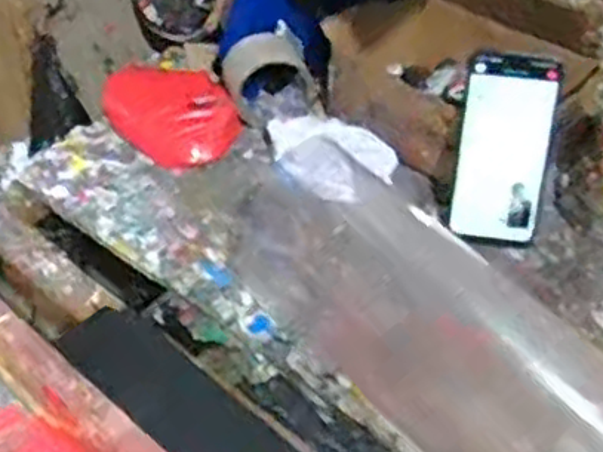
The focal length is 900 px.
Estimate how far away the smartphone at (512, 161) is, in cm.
74.6
